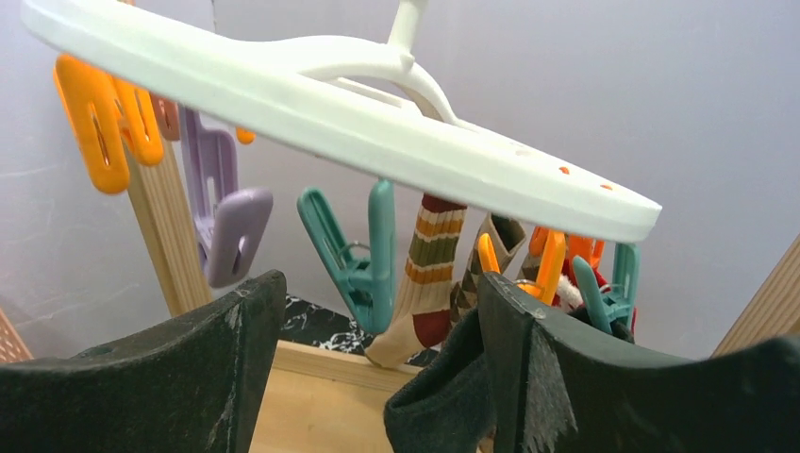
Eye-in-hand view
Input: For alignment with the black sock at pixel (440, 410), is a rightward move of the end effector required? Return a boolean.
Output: True
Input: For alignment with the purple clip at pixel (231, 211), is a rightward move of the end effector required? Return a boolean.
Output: False
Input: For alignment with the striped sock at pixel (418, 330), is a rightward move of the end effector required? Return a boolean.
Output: True
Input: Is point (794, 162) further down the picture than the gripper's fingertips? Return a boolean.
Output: False
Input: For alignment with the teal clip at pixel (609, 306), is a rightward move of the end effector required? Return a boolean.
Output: True
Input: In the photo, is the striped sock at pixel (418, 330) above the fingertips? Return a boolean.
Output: False
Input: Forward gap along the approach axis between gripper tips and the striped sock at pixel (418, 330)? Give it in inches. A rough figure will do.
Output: 5 inches
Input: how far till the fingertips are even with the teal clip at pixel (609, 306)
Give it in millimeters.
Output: 19 millimeters
